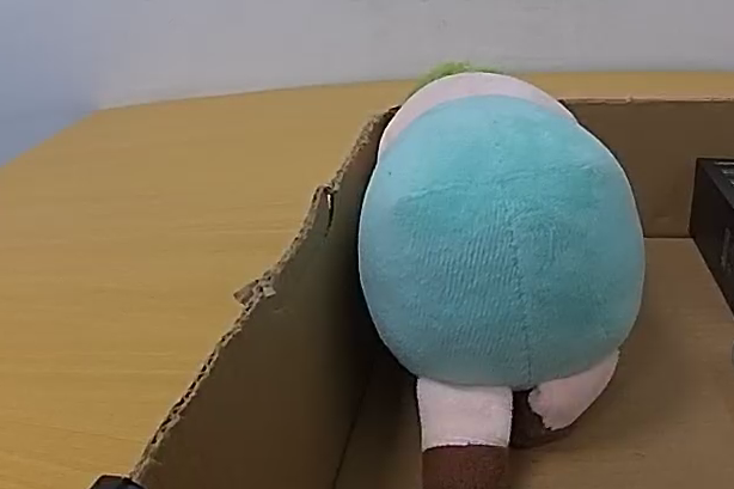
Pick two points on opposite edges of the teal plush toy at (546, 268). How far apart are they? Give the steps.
Actual span: about 9.0 cm
Opposite edges: (372, 323), (643, 238)
Span in the image = sqrt((643 - 372)^2 + (323 - 238)^2) = 284 px
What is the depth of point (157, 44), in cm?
84.4
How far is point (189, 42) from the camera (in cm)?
84.3
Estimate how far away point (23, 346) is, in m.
0.33
